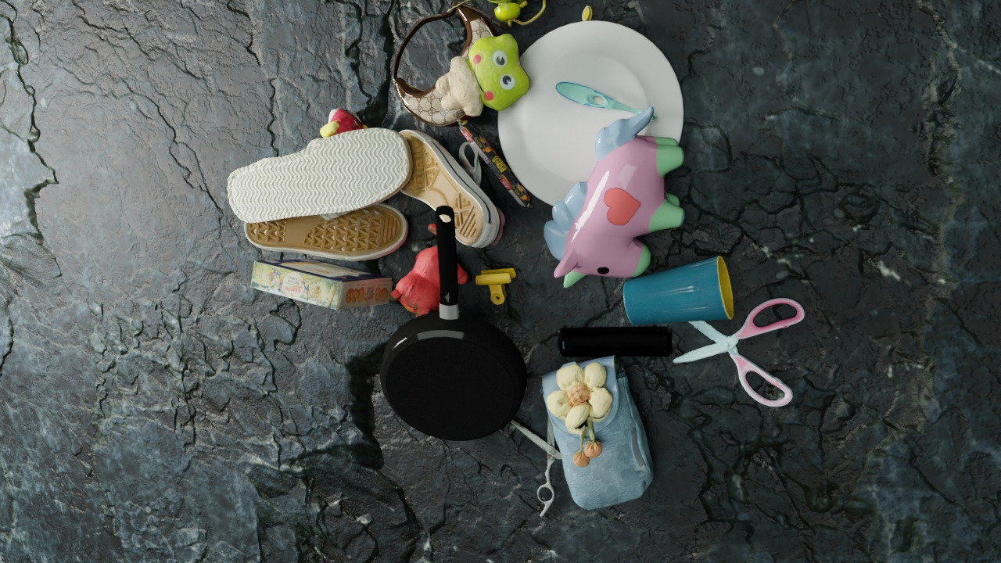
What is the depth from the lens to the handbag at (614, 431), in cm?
92.2
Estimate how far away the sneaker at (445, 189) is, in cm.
97.5
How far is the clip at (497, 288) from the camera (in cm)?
99.7
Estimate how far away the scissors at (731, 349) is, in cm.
89.8
